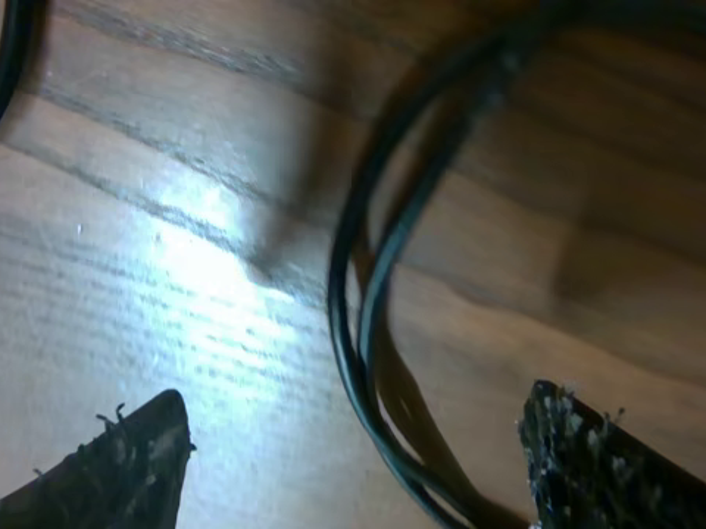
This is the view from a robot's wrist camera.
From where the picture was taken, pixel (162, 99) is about 96 millimeters away.
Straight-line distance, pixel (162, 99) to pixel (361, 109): 41 millimeters.
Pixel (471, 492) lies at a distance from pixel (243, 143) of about 123 millimeters.
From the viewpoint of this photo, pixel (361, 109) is 96 millimeters away.
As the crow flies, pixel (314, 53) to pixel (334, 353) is 72 millimeters.
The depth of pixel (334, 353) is 125 millimeters.
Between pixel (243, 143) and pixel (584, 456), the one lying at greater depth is pixel (243, 143).
